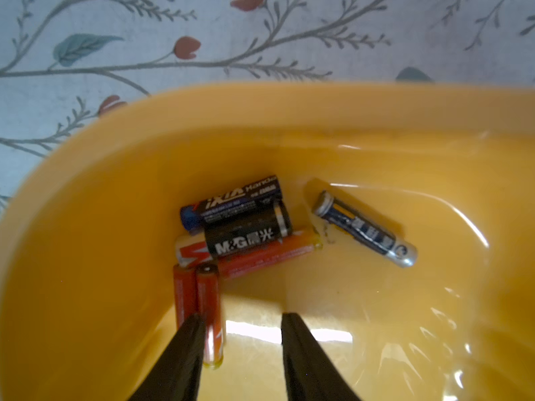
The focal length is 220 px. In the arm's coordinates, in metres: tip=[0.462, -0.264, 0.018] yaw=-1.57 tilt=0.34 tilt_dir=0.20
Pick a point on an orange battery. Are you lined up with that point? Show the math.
Orange battery: pixel (209, 308)
Going straight down, the gripper lands at: (250, 321)
Error right in the picture ≈ -0.016 m
Error up in the picture ≈ 0.009 m
Picture right, in the arm's axes = (cos(yaw), sin(yaw)) = (cos(-1.57), sin(-1.57)) = (0.001, -1.000)
Picture up, in the arm's axes = (-sin(yaw), cos(yaw)) = (1.000, 0.001)
Move = error right · picture right + error up · picture up = -0.016 · (0.001, -1.000) + 0.009 · (1.000, 0.001) = (0.009, 0.016) m
New position = tip + move = (0.462, -0.264) + (0.009, 0.016) = (0.471, -0.248) m
Distance to move = √(0.009² + 0.016²) = 0.018 m
Lined up (within 0.02 m)? 0.018 < 0.02, so yes
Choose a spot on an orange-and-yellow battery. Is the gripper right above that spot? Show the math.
Orange-and-yellow battery: pixel (185, 280)
Going straight down, the gripper lands at: (250, 321)
Error right in the picture ≈ -0.026 m
Error up in the picture ≈ 0.020 m
Picture right, in the arm's axes = (cos(yaw), sin(yaw)) = (cos(-1.57), sin(-1.57)) = (0.001, -1.000)
Picture up, in the arm's axes = (-sin(yaw), cos(yaw)) = (1.000, 0.001)
Move = error right · picture right + error up · picture up = -0.026 · (0.001, -1.000) + 0.020 · (1.000, 0.001) = (0.020, 0.026) m
New position = tip + move = (0.462, -0.264) + (0.020, 0.026) = (0.482, -0.238) m
Distance to move = √(0.020² + 0.026²) = 0.033 m
Lined up (within 0.02 m)? 0.033 ≥ 0.02, so no
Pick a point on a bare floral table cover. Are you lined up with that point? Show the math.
Bare floral table cover: pixel (46, 63)
Going straight down, the gripper lands at: (250, 321)
Error right in the picture ≈ -0.087 m
Error up in the picture ≈ 0.105 m
Picture right, in the arm's axes = (cos(yaw), sin(yaw)) = (cos(-1.57), sin(-1.57)) = (0.001, -1.000)
Picture up, in the arm's axes = (-sin(yaw), cos(yaw)) = (1.000, 0.001)
Move = error right · picture right + error up · picture up = -0.087 · (0.001, -1.000) + 0.105 · (1.000, 0.001) = (0.105, 0.087) m
New position = tip + move = (0.462, -0.264) + (0.105, 0.087) = (0.567, -0.177) m
Distance to move = √(0.105² + 0.087²) = 0.136 m
Lined up (within 0.02 m)? 0.136 ≥ 0.02, so no
